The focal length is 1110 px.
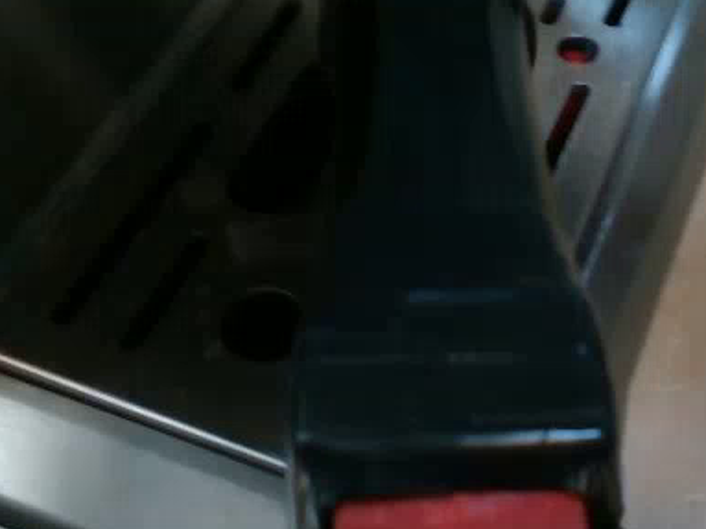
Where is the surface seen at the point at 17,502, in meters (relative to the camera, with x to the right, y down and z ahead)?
(-0.063, 0.045, 0.213)

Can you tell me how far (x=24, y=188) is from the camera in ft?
0.804

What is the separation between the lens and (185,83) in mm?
283

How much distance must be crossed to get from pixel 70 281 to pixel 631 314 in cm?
12.2

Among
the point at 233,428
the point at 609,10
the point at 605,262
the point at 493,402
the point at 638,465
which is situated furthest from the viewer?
the point at 609,10

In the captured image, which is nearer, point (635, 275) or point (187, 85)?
point (635, 275)

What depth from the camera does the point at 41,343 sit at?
0.230m

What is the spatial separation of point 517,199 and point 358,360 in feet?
0.089

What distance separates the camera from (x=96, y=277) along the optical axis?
24.2cm

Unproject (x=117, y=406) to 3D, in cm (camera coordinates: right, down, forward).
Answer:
(-4.6, 2.8, 22.1)

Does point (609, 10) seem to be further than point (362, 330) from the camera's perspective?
Yes

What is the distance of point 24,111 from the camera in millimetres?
239

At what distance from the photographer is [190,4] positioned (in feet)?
0.961

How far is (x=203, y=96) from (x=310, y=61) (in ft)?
0.095

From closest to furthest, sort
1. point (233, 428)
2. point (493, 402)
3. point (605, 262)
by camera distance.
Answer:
point (493, 402) → point (233, 428) → point (605, 262)

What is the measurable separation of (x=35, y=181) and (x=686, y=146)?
0.152 m

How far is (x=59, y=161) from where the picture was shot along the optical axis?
0.836 feet

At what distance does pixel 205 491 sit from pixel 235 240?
0.061 metres

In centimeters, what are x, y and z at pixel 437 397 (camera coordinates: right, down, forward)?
(0.7, 1.1, 9.2)

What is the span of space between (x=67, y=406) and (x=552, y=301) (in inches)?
5.71

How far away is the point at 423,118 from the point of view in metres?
0.122

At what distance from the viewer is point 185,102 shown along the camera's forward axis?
0.914ft

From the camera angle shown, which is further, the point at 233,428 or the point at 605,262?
the point at 605,262
